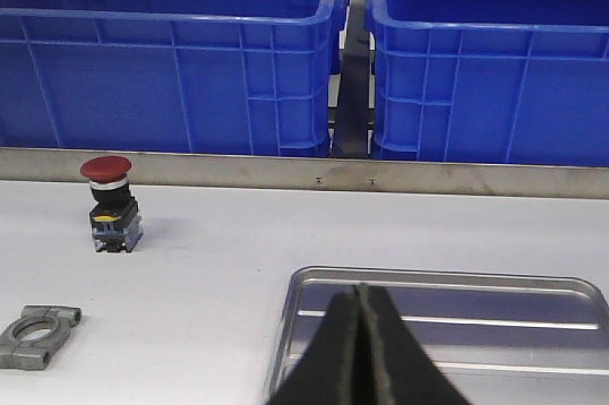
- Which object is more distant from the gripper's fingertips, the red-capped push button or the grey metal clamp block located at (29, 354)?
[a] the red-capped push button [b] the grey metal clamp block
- [a] the red-capped push button
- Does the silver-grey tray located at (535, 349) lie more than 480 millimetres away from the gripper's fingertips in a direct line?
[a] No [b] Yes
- [a] No
